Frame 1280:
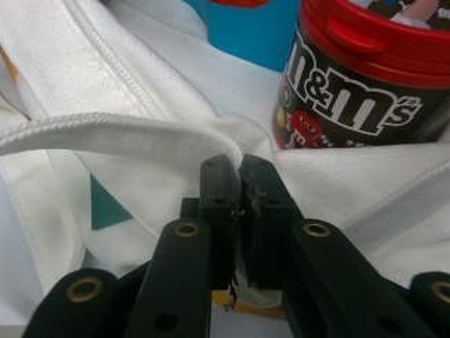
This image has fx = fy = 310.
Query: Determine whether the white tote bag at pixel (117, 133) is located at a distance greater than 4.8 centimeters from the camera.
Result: Yes.
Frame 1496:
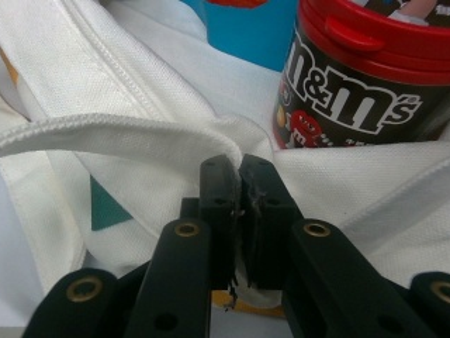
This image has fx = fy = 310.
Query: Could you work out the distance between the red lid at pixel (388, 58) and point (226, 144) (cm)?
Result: 5.0
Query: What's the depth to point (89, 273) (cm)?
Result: 6.0
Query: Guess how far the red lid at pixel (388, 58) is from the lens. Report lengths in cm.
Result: 8.3
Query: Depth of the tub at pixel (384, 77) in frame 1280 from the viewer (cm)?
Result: 8.7
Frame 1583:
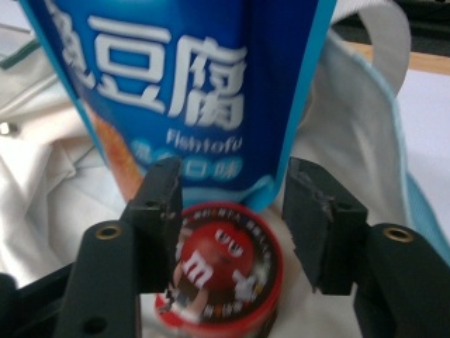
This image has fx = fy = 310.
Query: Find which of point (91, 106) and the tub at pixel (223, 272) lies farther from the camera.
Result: point (91, 106)
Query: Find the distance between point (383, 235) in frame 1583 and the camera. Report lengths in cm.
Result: 7.0
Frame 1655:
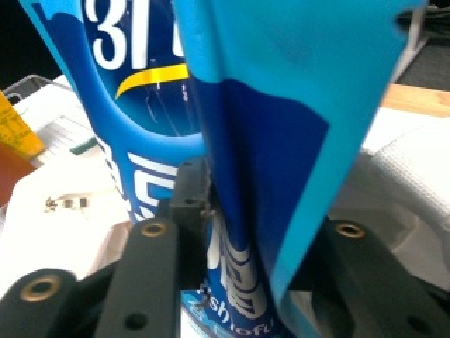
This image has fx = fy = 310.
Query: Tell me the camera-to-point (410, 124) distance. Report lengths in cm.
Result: 32.3
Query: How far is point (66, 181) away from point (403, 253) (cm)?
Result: 24.1
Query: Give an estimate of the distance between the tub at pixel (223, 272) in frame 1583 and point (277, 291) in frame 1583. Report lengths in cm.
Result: 2.5
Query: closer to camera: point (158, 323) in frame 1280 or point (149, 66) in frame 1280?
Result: point (158, 323) in frame 1280
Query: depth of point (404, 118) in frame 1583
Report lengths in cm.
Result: 31.0
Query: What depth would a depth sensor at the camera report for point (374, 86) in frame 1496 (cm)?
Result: 9.0
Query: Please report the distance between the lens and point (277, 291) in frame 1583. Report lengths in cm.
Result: 13.6
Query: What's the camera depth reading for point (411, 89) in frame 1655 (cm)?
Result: 39.0
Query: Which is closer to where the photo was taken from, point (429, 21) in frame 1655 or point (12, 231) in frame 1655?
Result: point (12, 231) in frame 1655
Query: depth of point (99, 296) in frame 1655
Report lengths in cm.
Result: 6.5
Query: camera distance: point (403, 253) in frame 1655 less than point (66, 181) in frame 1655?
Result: Yes.
